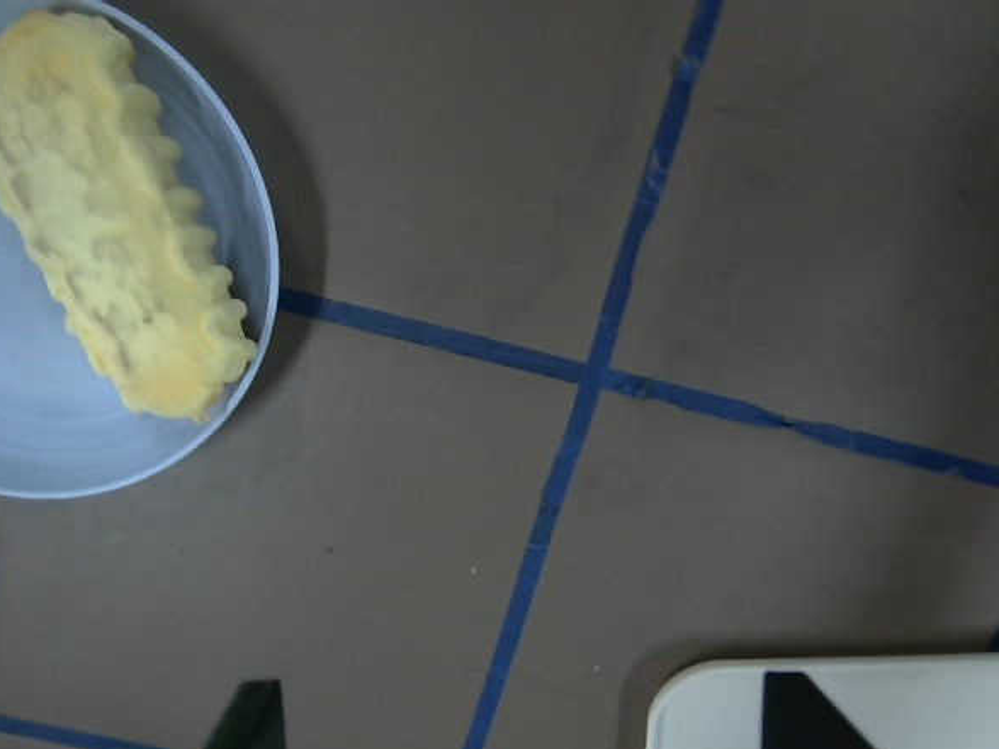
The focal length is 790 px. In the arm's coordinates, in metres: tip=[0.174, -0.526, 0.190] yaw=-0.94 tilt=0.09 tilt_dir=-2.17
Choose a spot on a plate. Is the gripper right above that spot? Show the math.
Plate: at (16, 416)
Where the gripper would land: (473, 453)
Offset right in the image ≈ -0.197 m
Offset up in the image ≈ 0.024 m
Image right, in the arm's axes = (cos(yaw), sin(yaw)) = (cos(-0.94), sin(-0.94)) = (0.590, -0.808)
Image up, in the arm's axes = (-sin(yaw), cos(yaw)) = (0.808, 0.590)
Move = offset right · image right + offset up · image up = -0.197 · (0.590, -0.808) + 0.024 · (0.808, 0.590) = (-0.097, 0.173) m
Target = tip + move = (0.174, -0.526) + (-0.097, 0.173) = (0.077, -0.353) m
Distance to move = √((-0.097)² + 0.173²) = 0.198 m
Lined up (within 0.02 m)? 0.198 ≥ 0.02, so no
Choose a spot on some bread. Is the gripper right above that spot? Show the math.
Bread: at (79, 160)
Where the gripper would land: (473, 453)
Offset right in the image ≈ -0.136 m
Offset up in the image ≈ 0.123 m
Image right, in the arm's axes = (cos(yaw), sin(yaw)) = (cos(-0.94), sin(-0.94)) = (0.590, -0.808)
Image up, in the arm's axes = (-sin(yaw), cos(yaw)) = (0.808, 0.590)
Move = offset right · image right + offset up · image up = -0.136 · (0.590, -0.808) + 0.123 · (0.808, 0.590) = (0.019, 0.182) m
Target = tip + move = (0.174, -0.526) + (0.019, 0.182) = (0.193, -0.344) m
Distance to move = √(0.019² + 0.182²) = 0.183 m
Lined up (within 0.02 m)? 0.183 ≥ 0.02, so no
